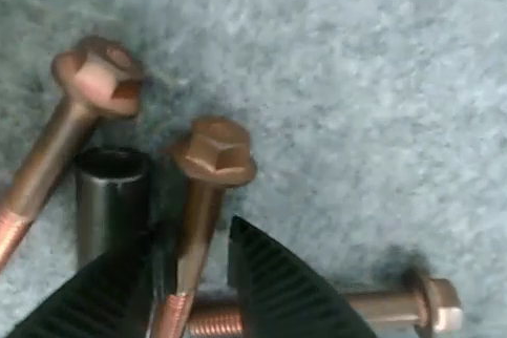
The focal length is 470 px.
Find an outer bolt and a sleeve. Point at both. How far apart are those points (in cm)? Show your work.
Outer bolt: pixel (54, 174), depth ≈ 11.1 cm
Sleeve: pixel (112, 201), depth ≈ 10.7 cm
Offset in the image plane ≈ 1.6 cm
Depth offset = 11.1 - 10.7 = 0.4 cm
Total distance = √(offset in the image plane² + depth offset²) = √(1.6² + 0.4²) = 1.6 cm
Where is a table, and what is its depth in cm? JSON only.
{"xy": [367, 59], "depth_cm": 11.2}
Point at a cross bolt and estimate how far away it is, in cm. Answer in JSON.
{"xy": [385, 308], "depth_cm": 13.2}
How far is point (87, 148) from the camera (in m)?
0.117
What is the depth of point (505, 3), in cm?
10.8
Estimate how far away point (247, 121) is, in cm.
11.7
